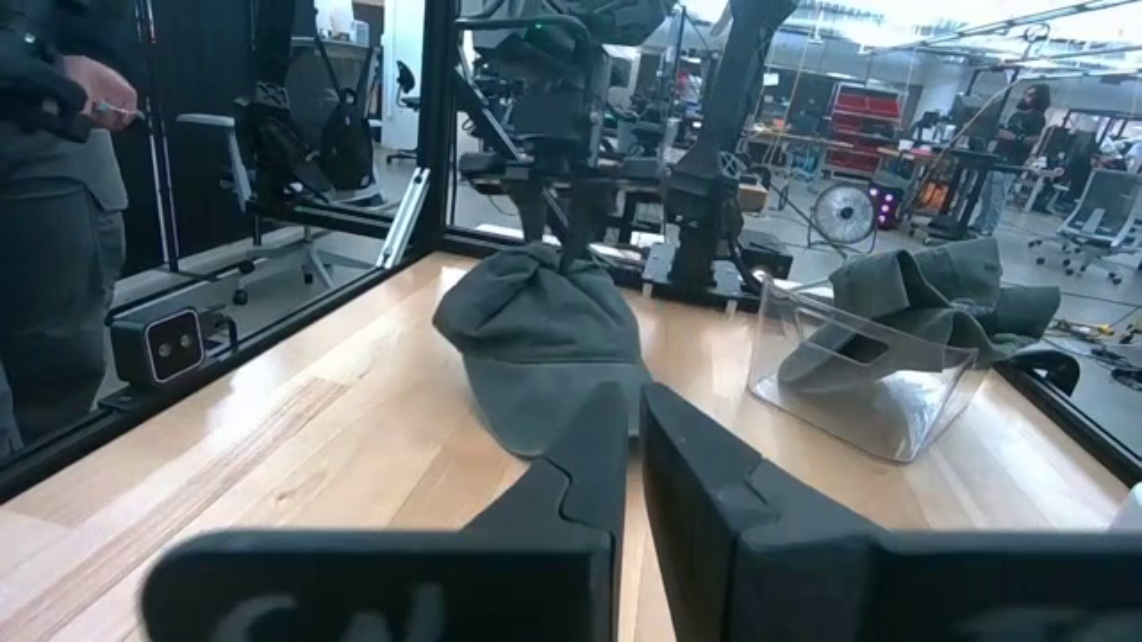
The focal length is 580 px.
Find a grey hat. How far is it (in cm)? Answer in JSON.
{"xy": [537, 323], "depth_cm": 46.3}
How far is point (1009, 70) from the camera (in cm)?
389.2
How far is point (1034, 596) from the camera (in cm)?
3.5
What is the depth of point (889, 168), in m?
4.022
